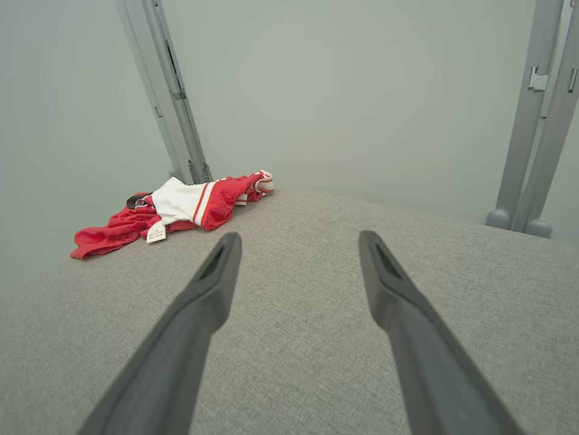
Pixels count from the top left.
Operator: I wonder if pixel (488, 255) is further away from the camera than pixel (543, 165).
[A] Yes
[B] No
Robot: B
Operator: Compare the depth of pixel (245, 282) and pixel (191, 100); which is closer to the camera?
[A] pixel (191, 100)
[B] pixel (245, 282)
Robot: B
Operator: Tell me how far into the scene pixel (239, 397) sits, measured from the camera.
[A] 3.8 inches
[B] 8.0 inches
Robot: B
Operator: camera to pixel (535, 145) distance pls
[A] 10.7 inches
[B] 36.7 inches
[C] 5.8 inches
[D] 19.8 inches
Robot: D
